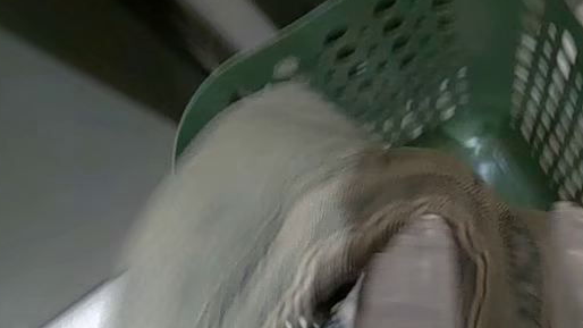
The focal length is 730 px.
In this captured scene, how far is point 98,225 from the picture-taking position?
703 millimetres

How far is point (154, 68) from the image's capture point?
1.867ft

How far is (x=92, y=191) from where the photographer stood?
64.8cm

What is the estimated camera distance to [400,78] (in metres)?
0.61

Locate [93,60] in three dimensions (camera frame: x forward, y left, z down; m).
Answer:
(0.518, 0.122, -0.064)

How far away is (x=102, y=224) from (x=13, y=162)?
0.16 m

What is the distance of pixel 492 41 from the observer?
1.863 ft

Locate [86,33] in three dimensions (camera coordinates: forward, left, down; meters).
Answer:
(0.500, 0.121, -0.078)

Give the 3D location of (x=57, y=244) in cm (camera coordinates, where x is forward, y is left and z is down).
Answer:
(69.1, 19.9, 7.3)

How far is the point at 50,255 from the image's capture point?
0.70 m

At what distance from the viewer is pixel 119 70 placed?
0.54 m

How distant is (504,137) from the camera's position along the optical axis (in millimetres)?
706

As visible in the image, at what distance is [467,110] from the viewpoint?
69.9 cm
